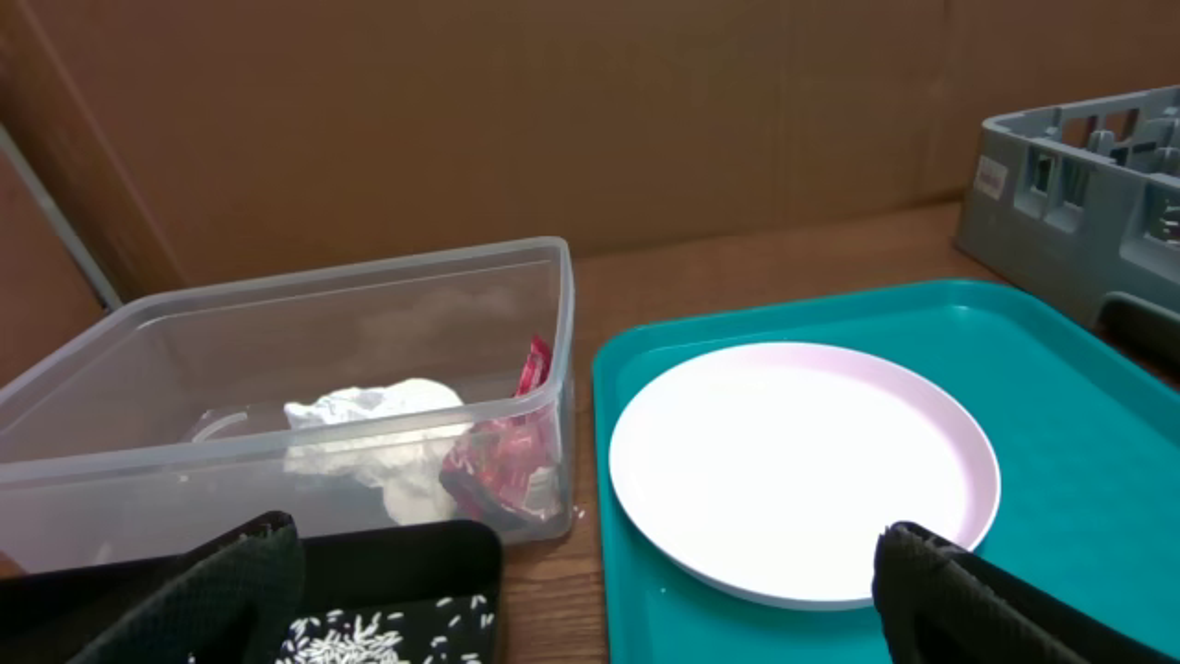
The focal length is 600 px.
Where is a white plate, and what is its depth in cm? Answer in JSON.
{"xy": [793, 443], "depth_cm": 33.2}
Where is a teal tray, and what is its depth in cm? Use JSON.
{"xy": [1075, 414], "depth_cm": 32.5}
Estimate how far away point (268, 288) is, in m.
0.41
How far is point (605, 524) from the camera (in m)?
0.29
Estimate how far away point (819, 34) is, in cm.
51.4
